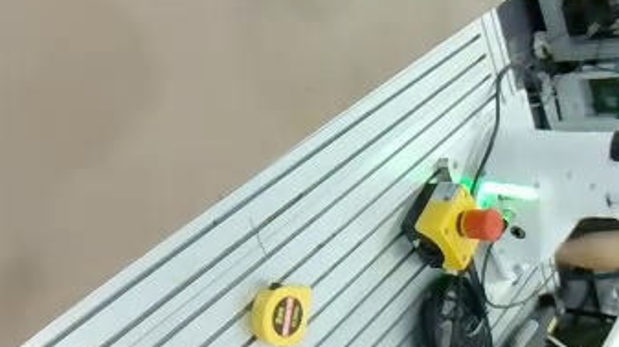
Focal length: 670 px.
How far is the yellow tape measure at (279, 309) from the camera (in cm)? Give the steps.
Physical size ≈ 5.9 cm
Opposite edges: (277, 345), (282, 285)
Size in the image = sqrt((282 - 277)^2 + (345 - 285)^2) = 60 px
Depth = focal length * physical size / size in the image = 670 * 5.9 / 60 = 65.9 cm
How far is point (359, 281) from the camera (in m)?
0.74
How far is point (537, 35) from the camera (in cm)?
261.9
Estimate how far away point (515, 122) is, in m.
0.94
